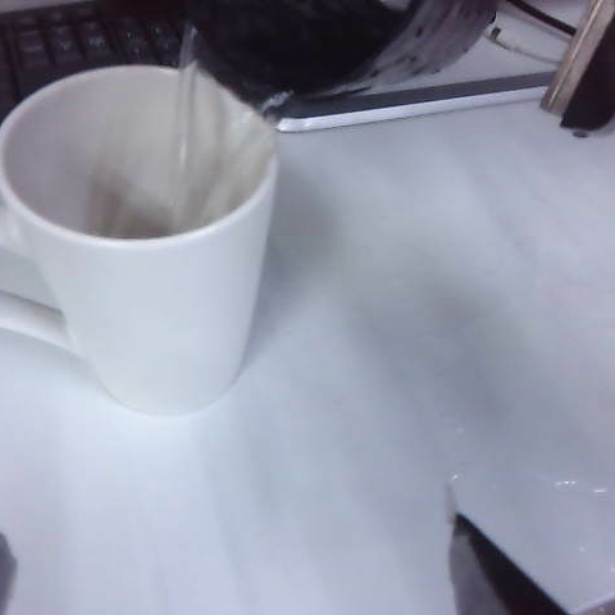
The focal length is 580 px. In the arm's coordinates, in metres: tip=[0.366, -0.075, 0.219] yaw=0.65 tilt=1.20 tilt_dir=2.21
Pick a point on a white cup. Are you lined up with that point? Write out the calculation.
White cup: pixel (155, 304)
Where the gripper would land if lowered vertically: below the picture
Offset right in the picture ≈ -0.029 m
Offset up in the picture ≈ 0.085 m
Picture right, in the arm's axes = (cos(yaw), sin(yaw)) = (cos(0.65), sin(0.65)) = (0.796, 0.605)
Picture up, in the arm's axes = (-sin(yaw), cos(yaw)) = (-0.605, 0.796)
Move = offset right × picture right + offset up × picture up = -0.029 × (0.796, 0.605) + 0.085 × (-0.605, 0.796) = (-0.075, 0.050) m
Target = tip + move = (0.366, -0.075) + (-0.075, 0.050) = (0.291, -0.025) m
Length of the move = √((-0.075)² + 0.050²) = 0.090 m
Lined up (within 0.02 m)? 0.090 ≥ 0.02, so no
